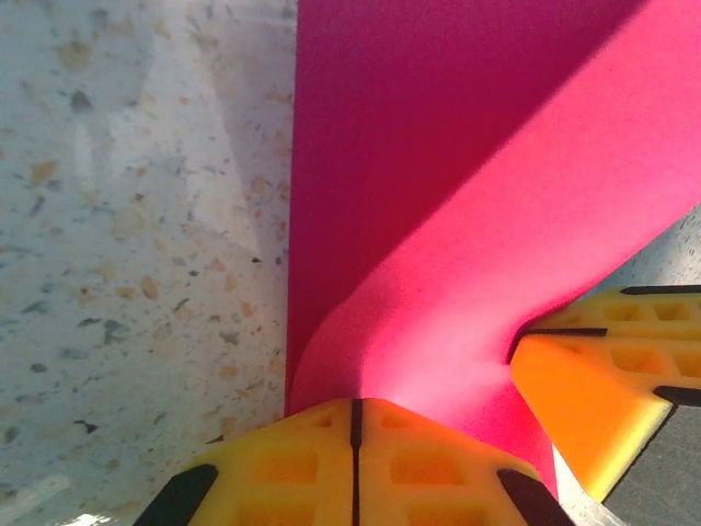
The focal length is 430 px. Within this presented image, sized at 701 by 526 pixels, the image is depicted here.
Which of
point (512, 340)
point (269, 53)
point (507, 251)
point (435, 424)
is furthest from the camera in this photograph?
point (512, 340)

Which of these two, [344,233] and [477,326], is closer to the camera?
[344,233]

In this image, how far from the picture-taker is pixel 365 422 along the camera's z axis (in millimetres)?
77

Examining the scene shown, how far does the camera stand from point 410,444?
70 millimetres

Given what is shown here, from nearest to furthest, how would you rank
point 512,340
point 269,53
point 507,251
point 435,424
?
1. point 269,53
2. point 435,424
3. point 507,251
4. point 512,340

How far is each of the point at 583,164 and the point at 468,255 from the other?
0.04 m

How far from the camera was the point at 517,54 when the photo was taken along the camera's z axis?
73mm

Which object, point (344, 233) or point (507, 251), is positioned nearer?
point (344, 233)

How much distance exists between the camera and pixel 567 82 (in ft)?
0.27

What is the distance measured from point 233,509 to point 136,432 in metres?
0.02

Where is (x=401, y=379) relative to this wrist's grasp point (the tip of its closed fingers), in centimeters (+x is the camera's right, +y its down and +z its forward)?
(1.1, -0.7, 0.7)

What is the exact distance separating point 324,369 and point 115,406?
3.7 cm

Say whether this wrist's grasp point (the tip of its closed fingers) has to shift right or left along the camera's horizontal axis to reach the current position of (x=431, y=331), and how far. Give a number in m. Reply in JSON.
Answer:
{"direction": "right", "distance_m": 0.017}

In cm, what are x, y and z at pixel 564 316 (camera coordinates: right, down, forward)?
(6.4, 1.6, 12.8)

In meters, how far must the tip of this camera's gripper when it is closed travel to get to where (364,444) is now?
0.03

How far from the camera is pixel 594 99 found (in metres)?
0.09

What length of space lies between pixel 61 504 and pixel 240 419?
28mm

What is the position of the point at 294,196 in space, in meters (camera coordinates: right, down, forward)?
(-0.009, -0.010, 0.065)

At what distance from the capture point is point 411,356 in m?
0.10

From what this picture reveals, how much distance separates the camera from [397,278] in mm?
84

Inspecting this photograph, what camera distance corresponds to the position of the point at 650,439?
0.311ft

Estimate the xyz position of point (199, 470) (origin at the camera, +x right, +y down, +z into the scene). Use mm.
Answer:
(-22, 30, 62)

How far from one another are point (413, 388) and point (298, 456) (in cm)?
4.2

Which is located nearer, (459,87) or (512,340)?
(459,87)

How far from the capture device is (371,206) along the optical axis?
0.242 ft

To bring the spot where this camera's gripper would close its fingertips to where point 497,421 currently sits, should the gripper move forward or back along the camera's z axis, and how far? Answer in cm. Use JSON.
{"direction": "forward", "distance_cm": 3.8}

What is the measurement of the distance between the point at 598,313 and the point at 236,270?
10.9 cm
